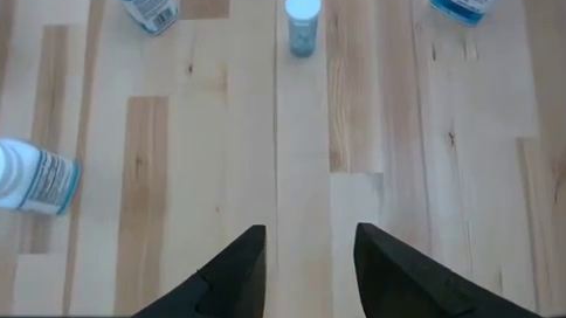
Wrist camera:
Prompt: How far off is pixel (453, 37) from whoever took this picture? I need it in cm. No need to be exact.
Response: 34 cm

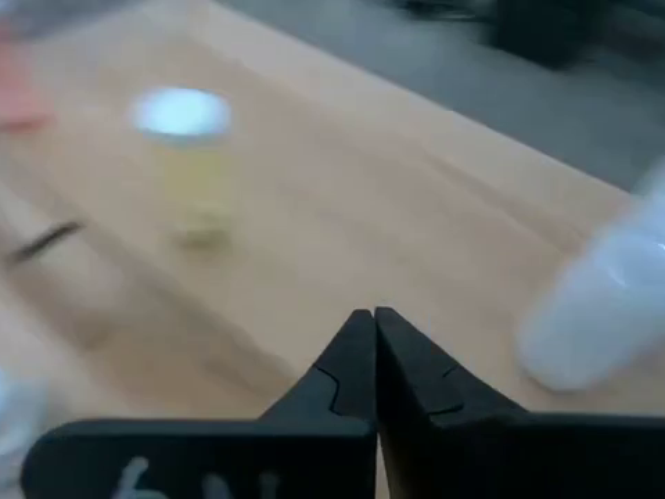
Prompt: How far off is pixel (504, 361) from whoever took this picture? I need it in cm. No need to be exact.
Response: 18 cm

